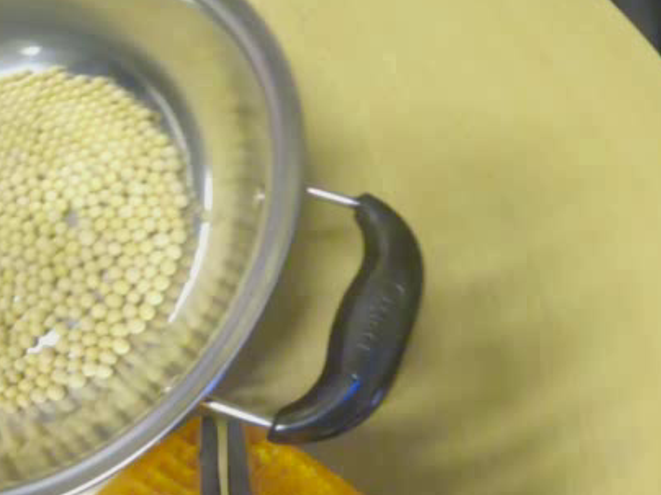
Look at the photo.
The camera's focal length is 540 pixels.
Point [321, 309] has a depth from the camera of 8.3 in.
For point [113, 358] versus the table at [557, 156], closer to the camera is point [113, 358].
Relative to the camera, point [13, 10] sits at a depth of 8.2 in.
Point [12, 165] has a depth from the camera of 8.2 in.
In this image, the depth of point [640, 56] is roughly 13.0 in.
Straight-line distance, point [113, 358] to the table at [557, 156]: 9.7 in.
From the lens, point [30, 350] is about 7.1 in away.
